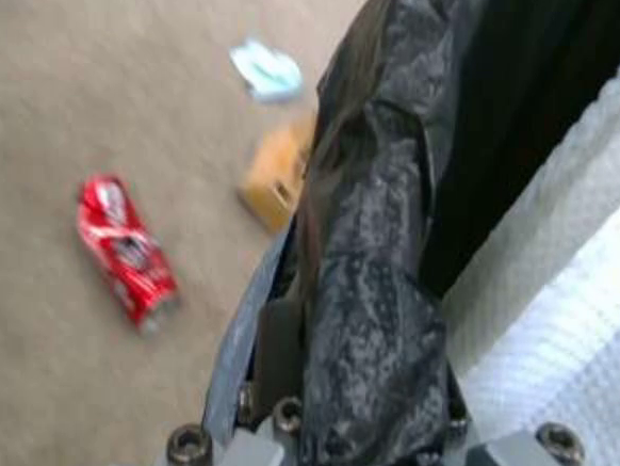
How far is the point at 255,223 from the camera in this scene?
735 mm

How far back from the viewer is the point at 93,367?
53.0 centimetres

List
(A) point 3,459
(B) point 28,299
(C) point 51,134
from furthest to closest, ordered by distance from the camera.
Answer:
(C) point 51,134, (B) point 28,299, (A) point 3,459

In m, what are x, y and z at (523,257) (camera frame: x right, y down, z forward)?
(0.057, 0.005, 0.143)

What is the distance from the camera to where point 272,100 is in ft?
2.871

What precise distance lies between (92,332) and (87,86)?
10.82 inches

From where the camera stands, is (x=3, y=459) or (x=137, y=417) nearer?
(x=3, y=459)

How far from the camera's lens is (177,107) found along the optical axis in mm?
761

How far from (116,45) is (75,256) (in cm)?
28.5

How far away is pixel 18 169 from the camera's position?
58.8 centimetres

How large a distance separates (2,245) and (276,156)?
35.3 centimetres

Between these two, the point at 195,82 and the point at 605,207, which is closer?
the point at 605,207

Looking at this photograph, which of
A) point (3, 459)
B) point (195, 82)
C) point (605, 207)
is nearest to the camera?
point (605, 207)

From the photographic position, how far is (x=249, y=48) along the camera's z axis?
88.6 centimetres

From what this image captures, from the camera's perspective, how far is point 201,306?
630mm

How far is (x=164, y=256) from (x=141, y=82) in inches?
8.72

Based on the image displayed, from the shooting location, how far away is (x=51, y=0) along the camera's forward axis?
730 millimetres

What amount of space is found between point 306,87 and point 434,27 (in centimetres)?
82.8

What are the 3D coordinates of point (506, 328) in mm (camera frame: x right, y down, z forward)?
(52, 19, 139)

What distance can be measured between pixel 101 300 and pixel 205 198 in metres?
0.190

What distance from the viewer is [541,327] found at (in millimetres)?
136

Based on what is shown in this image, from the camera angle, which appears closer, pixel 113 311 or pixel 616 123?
pixel 616 123

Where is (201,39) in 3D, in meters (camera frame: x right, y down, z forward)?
(-0.176, -0.232, 0.855)
